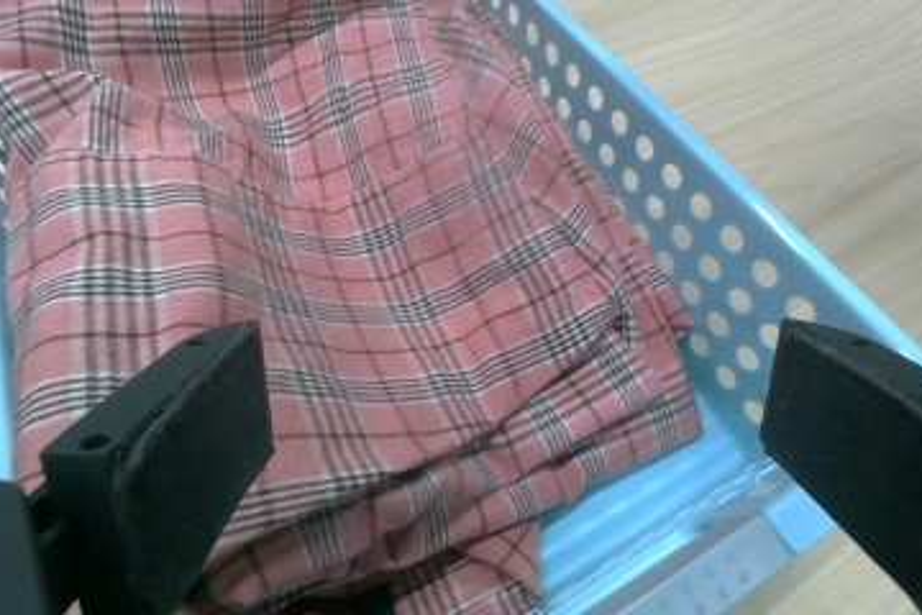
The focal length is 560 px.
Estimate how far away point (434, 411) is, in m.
0.170
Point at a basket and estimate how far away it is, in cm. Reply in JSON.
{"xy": [651, 570], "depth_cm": 12.5}
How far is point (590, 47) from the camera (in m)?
0.205
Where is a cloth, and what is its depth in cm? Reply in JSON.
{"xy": [293, 165], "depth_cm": 22.0}
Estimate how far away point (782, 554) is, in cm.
11.8
